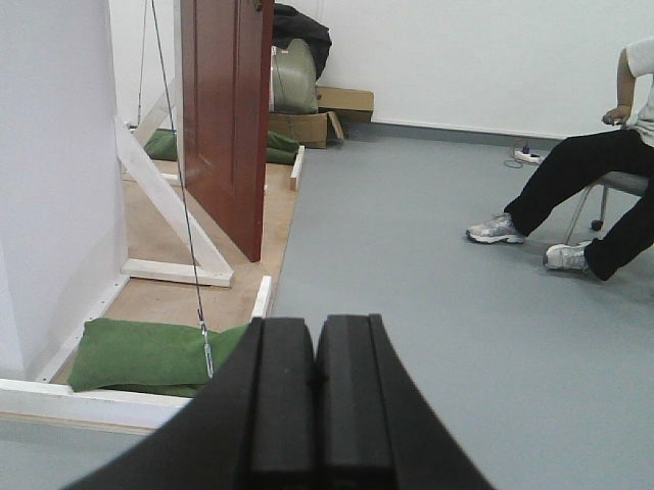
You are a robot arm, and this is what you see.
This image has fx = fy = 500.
Query: How much distance separates the camera from the brown door at pixel x=223, y=111 in m? Format: JSON
Result: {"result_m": 2.02}
Query: depth check: the green sandbag at pixel x=143, y=352 vs the point at x=414, y=32, which is farther
Format: JSON
Result: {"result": "point at x=414, y=32"}
Query: quick check: the seated person at pixel x=584, y=175 or the point at pixel x=165, y=302 closer to cam? Format: JSON
Result: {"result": "point at pixel x=165, y=302"}
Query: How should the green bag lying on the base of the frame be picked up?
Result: Grip a fold of the fabric firmly and lift slowly, since the bag may be heavy and sag.
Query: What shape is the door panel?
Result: It is a tall, flat rectangle.
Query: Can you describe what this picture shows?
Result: A dark gripper points across a grey floor towards a door set in a white wooden frame weighed down with green bags, while someone sits on a chair off to the right.
